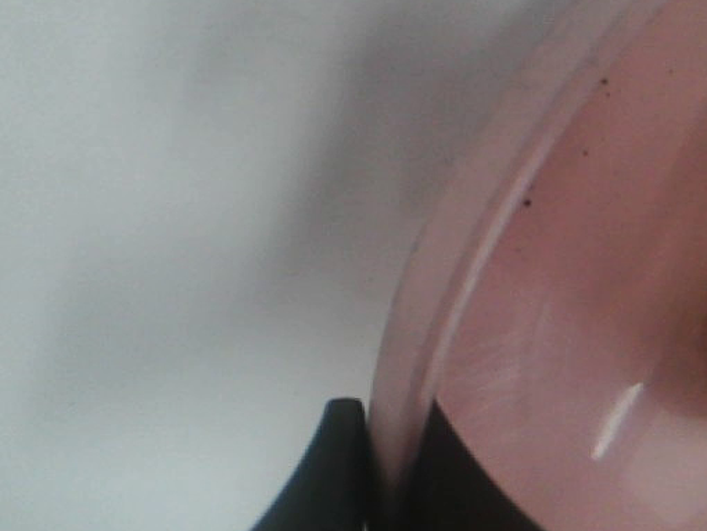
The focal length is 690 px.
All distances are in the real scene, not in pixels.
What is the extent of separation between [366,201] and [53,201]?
75 millimetres

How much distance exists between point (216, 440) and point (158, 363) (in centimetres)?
2.9

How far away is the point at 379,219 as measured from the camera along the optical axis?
0.186 meters

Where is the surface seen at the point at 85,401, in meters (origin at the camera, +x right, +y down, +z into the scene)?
(-0.068, 0.034, 0.178)

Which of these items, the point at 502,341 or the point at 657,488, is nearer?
the point at 502,341

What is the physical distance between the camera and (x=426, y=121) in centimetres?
18.1

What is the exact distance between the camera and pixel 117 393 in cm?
18.0

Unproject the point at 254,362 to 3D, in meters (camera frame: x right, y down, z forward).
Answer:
(-0.027, 0.026, 0.188)

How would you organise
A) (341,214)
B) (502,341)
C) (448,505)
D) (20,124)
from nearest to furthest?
(448,505)
(502,341)
(20,124)
(341,214)

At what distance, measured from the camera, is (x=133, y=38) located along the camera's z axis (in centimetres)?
15.4

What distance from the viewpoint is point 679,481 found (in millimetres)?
155

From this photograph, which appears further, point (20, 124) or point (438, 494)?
point (20, 124)

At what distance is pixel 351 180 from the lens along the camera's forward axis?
0.591ft

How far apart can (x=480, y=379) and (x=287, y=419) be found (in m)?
0.084

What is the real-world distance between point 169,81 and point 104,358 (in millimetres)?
70

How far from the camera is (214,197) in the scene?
0.171 m

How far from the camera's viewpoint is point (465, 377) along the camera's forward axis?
126 mm
